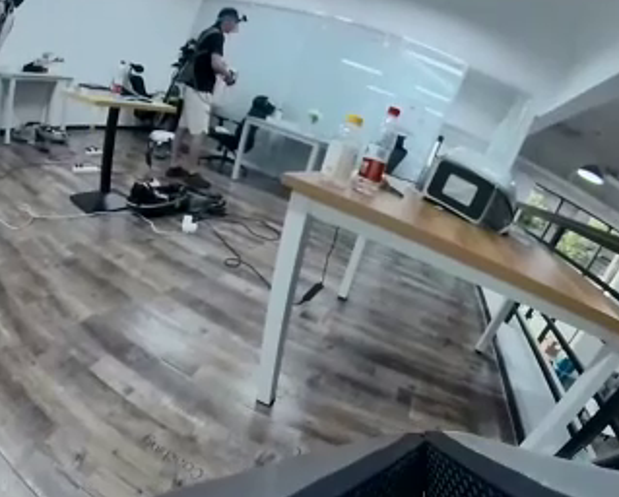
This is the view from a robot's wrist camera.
Depth order question: does pixel (433,319) come after pixel (538,66) going away from the camera? Return JSON. Answer: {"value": false}
How far away from the viewer does pixel (577,202) sit? Give it in centimetres. Return JSON. Answer: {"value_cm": 436}
Check the photo: how much farther is pixel (251,200) than pixel (433,406)? Give it in centimetres. Return JSON. Answer: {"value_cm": 208}
Looking at this photo, what's the depth of pixel (404,243)? Give it in centimetres. Return JSON. Answer: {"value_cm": 63}
